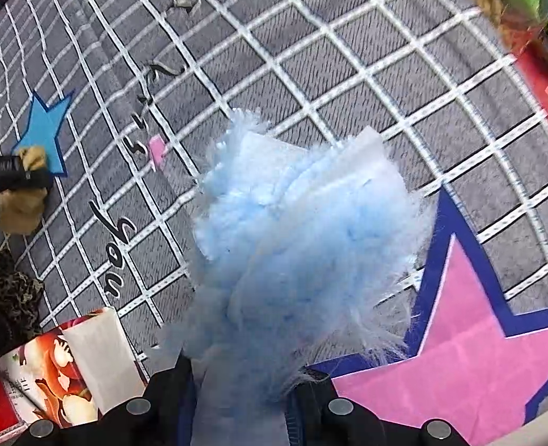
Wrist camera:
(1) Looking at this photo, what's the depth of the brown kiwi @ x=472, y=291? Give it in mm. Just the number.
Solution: Not in the image
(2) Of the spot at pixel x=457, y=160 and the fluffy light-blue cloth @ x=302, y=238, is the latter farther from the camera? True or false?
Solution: False
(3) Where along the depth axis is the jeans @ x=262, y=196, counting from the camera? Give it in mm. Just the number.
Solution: Not found
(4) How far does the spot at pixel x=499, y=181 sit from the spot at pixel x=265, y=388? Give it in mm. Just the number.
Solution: 170
